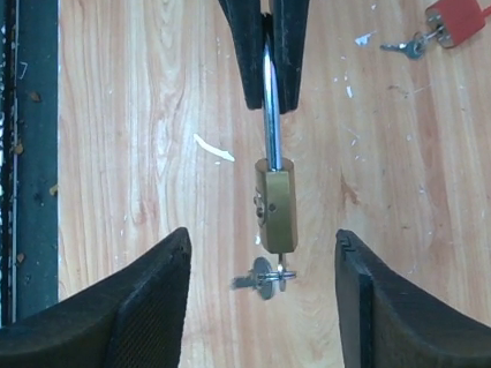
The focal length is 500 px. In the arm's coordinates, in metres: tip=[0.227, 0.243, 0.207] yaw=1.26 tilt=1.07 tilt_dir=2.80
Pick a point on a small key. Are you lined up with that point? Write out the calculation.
Small key: at (413, 49)
Going straight down, the gripper lands at: (265, 243)
Offset right in the image ~ 0.111 m
Offset up in the image ~ 0.156 m
Image right, in the arm's axes = (cos(yaw), sin(yaw)) = (cos(1.26), sin(1.26)) = (0.306, 0.952)
Image up, in the arm's axes = (-sin(yaw), cos(yaw)) = (-0.952, 0.306)
Move = offset right * image right + offset up * image up = 0.111 * (0.306, 0.952) + 0.156 * (-0.952, 0.306) = (-0.115, 0.153) m
Goal = tip + move = (0.227, 0.243) + (-0.115, 0.153) = (0.112, 0.396) m
Length of the move = sqrt((-0.115)**2 + 0.153**2) = 0.191 m
Lined up (within 0.02 m)? 0.191 >= 0.02, so no
